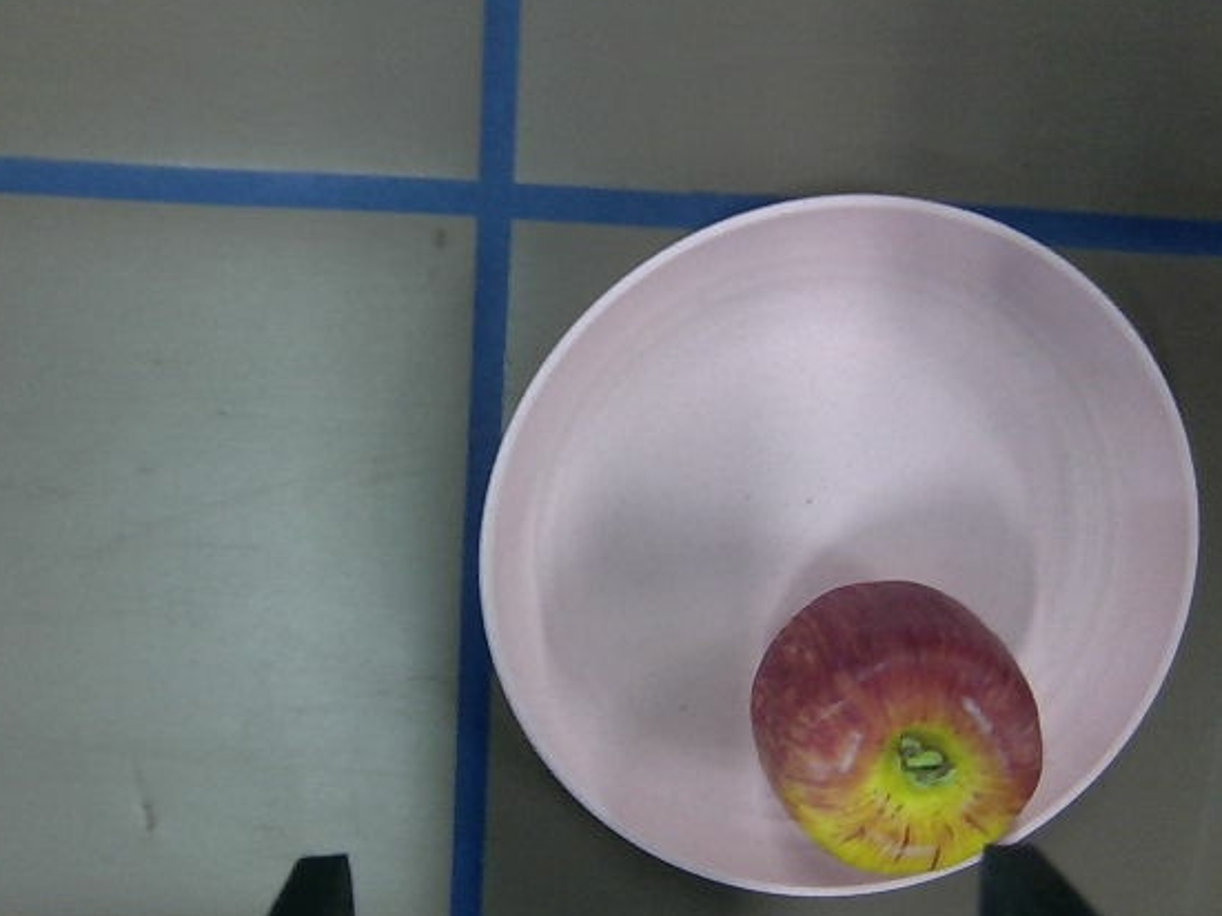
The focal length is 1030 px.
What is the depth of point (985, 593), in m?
0.311
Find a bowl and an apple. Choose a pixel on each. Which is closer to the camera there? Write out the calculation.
Bowl: at (841, 391), depth: about 29.7 cm
Apple: at (894, 719), depth: about 24.7 cm
Comparison: 24.7 < 29.7
Closer: apple
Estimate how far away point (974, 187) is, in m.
0.291
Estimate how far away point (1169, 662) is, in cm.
28.9
